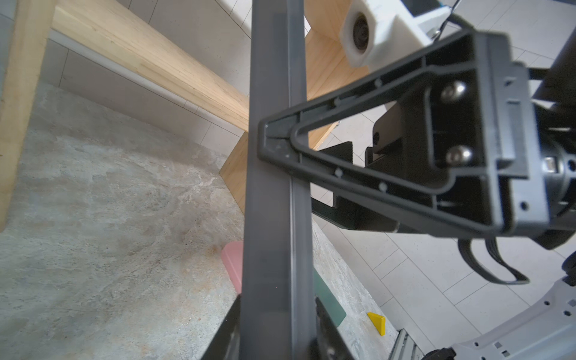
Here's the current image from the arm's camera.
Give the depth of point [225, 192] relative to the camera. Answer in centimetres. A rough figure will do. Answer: It's 51 centimetres away.
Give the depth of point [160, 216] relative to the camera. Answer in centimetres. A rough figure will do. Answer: It's 33 centimetres away.
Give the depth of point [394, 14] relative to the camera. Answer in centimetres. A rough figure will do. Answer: It's 10 centimetres away.
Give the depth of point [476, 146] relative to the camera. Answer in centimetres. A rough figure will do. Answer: It's 7 centimetres away.
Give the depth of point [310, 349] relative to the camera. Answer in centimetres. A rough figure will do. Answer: It's 7 centimetres away.
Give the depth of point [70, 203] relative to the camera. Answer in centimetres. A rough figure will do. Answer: It's 26 centimetres away.
